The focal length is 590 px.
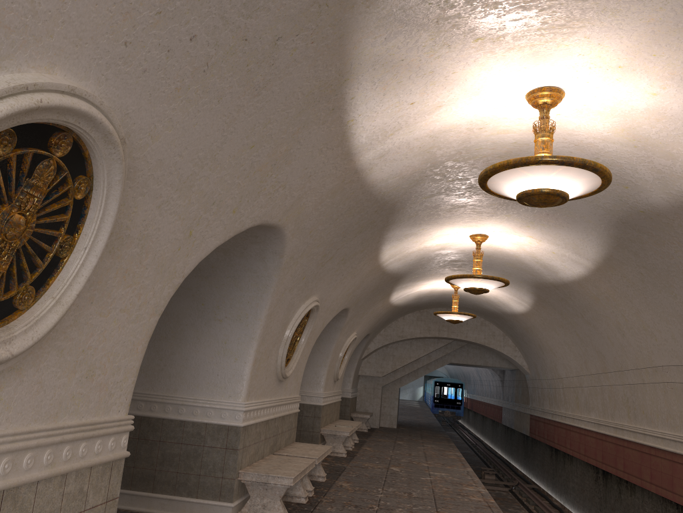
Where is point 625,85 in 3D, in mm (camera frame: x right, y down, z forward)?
(2178, -1305, 4528)

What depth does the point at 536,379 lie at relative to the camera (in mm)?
17428

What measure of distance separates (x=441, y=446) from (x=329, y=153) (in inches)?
507

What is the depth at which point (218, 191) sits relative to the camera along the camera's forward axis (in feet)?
12.8

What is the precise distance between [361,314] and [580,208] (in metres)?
6.53

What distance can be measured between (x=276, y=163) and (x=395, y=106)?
1.08 m

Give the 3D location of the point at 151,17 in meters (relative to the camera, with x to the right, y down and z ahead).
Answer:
(-0.79, -0.98, 2.44)

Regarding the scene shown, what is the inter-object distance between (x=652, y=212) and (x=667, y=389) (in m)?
3.64

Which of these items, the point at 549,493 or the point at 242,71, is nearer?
the point at 242,71

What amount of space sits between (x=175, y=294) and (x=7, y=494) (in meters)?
3.88

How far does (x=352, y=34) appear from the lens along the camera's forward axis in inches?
138

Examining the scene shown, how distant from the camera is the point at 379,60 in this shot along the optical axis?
391cm

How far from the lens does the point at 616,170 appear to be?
19.5ft

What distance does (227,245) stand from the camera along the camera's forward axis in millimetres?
5890

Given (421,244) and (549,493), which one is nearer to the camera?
(421,244)

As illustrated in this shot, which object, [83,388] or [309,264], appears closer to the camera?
[83,388]

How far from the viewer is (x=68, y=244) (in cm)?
274

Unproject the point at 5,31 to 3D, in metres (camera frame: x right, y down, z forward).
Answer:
(-1.11, -0.74, 1.95)

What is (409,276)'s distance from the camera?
40.3 ft

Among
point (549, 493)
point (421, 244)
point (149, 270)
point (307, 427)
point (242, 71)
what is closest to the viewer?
point (242, 71)

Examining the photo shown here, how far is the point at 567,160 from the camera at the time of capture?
13.9ft

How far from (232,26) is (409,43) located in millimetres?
1427

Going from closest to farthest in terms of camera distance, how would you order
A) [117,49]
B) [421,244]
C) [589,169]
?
[117,49] → [589,169] → [421,244]
